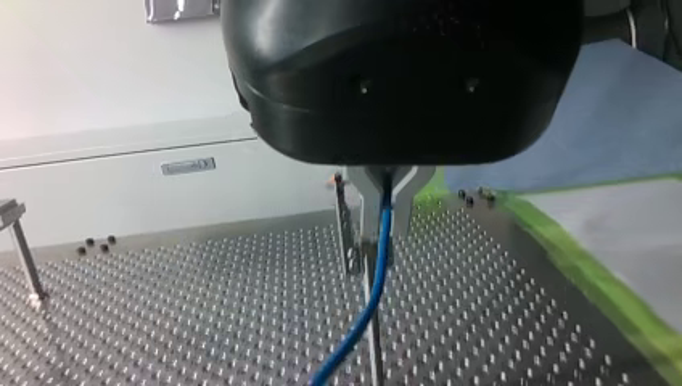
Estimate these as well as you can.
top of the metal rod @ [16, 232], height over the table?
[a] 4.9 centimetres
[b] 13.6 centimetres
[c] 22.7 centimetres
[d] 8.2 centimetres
[d] 8.2 centimetres
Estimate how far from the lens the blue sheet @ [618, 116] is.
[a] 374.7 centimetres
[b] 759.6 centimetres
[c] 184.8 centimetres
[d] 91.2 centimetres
[d] 91.2 centimetres
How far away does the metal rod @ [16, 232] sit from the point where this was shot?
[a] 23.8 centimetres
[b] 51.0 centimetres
[b] 51.0 centimetres
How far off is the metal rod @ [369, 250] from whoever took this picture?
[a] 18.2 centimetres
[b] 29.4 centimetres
[b] 29.4 centimetres
